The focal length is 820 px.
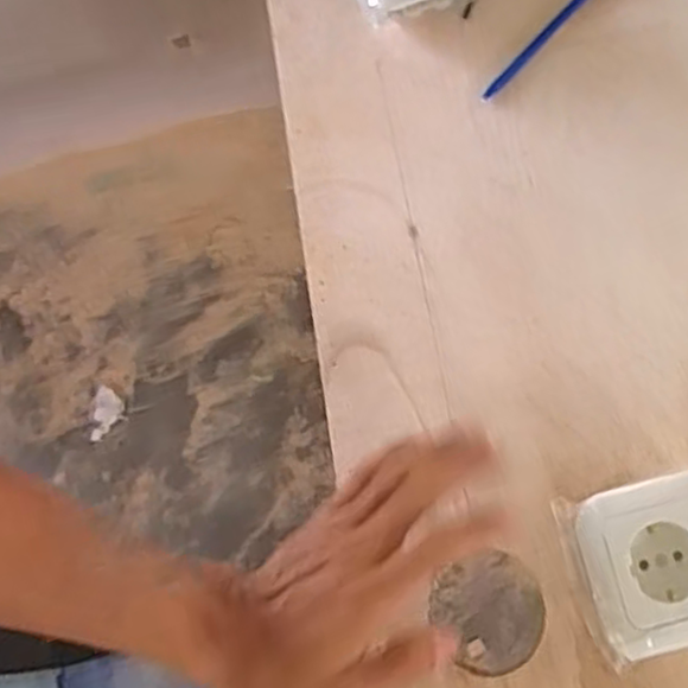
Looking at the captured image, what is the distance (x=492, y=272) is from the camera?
52.9 cm

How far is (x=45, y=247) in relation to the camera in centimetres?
154.2

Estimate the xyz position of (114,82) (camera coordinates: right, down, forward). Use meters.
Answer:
(-0.337, -0.391, 1.240)

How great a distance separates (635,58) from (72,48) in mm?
863

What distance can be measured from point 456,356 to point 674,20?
29.3cm

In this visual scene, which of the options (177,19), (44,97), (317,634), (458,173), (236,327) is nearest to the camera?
(317,634)

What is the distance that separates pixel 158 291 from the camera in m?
1.49

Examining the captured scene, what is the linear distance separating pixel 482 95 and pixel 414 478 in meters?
0.28

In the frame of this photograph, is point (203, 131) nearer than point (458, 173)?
No

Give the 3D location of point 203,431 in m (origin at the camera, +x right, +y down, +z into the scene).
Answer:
(-0.218, 0.133, 1.403)

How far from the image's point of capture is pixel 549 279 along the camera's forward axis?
0.52 metres

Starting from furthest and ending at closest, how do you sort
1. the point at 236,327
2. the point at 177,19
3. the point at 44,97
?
the point at 236,327
the point at 44,97
the point at 177,19

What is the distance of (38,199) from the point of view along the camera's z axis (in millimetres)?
1580

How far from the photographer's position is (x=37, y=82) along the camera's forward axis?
1.23m

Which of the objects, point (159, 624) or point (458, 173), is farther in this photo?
point (458, 173)

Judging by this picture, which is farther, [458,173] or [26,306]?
[26,306]

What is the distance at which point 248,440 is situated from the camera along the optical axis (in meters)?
1.38

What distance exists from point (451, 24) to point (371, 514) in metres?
0.36

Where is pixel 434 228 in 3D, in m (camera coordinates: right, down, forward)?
(0.061, -0.078, 0.544)

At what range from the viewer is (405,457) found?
45.0 centimetres

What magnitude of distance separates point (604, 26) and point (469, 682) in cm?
43.6

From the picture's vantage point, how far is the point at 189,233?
4.914ft

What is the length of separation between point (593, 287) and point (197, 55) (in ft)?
2.89
